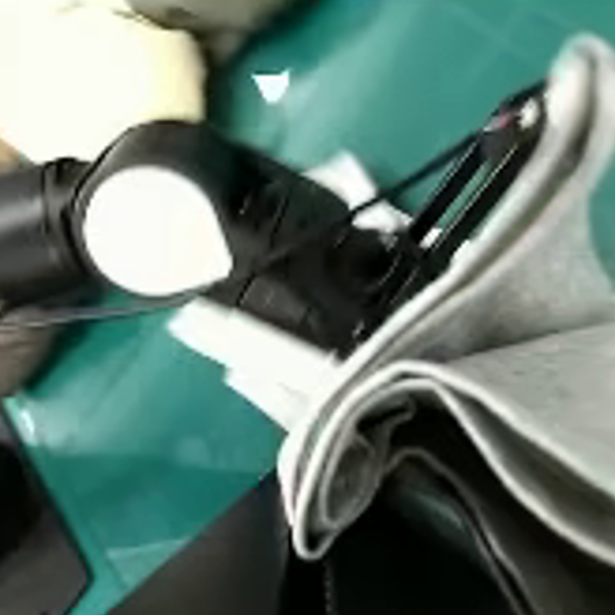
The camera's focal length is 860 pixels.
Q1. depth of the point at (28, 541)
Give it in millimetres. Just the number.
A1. 666

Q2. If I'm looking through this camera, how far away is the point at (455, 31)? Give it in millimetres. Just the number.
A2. 524

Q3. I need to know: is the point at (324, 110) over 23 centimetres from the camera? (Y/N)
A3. Y

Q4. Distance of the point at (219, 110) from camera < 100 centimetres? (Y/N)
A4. Y

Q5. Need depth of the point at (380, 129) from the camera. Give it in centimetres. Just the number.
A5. 54.2

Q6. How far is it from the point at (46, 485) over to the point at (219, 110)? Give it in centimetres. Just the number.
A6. 32.1

